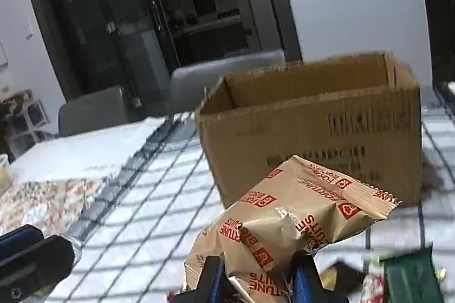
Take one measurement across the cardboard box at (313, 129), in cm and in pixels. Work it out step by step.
Real span ≈ 22.7 cm
Edges: (197, 129), (420, 129)
Span in the image = 420 - 197 = 223 px
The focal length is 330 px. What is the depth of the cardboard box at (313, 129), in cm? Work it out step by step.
Depth = focal length * real span / span in the image = 330 * 22.7 / 223 = 33.6 cm
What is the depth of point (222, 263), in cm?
11.1
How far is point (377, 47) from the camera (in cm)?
133.5
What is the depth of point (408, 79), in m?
0.323
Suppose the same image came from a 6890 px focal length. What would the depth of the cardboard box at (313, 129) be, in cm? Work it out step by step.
Depth = focal length * real span / span in the image = 6890 * 22.7 / 223 = 701.4 cm
